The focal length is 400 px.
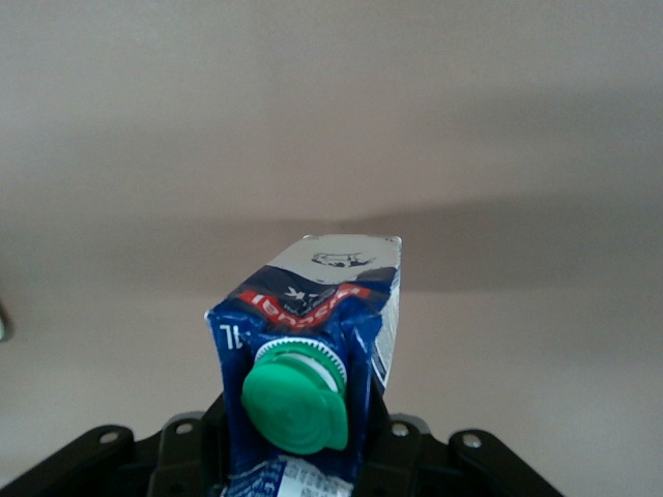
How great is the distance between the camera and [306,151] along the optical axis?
0.339 metres

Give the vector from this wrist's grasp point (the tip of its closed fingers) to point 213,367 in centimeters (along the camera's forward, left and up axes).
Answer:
(29.7, 12.8, -7.5)

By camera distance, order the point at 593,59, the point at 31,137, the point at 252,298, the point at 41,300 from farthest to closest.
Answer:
1. the point at 41,300
2. the point at 31,137
3. the point at 593,59
4. the point at 252,298

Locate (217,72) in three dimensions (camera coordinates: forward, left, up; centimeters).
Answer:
(31.8, 9.3, 14.1)

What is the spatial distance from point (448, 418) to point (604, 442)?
18.0 centimetres

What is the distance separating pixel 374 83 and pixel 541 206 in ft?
0.575

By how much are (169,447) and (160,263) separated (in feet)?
1.072

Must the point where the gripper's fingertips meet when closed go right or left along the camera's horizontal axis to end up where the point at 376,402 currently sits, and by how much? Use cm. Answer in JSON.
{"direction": "right", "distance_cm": 2.5}

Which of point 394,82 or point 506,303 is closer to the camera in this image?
point 394,82

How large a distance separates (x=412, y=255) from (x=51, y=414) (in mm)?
522

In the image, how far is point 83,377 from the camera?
0.490m

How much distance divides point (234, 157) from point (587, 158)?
0.292m

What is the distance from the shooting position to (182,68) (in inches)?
12.56

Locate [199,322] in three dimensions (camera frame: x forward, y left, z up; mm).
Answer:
(433, 146, -79)

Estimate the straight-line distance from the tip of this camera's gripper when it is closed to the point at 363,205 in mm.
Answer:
219

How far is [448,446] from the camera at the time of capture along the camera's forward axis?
110mm

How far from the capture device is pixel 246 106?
12.87 inches

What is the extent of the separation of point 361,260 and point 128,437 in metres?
0.134

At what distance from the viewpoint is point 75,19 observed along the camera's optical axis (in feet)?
1.018

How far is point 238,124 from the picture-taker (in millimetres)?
334

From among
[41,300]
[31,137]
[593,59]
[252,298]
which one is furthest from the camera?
[41,300]

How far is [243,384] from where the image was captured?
12.5 cm

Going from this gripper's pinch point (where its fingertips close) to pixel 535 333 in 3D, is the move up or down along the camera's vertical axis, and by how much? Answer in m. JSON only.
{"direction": "down", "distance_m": 0.024}

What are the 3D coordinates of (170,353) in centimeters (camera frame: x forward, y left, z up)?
(45.8, 18.8, -11.9)

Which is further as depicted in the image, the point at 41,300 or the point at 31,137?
the point at 41,300

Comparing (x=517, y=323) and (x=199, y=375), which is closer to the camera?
(x=517, y=323)

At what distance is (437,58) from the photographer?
298 millimetres
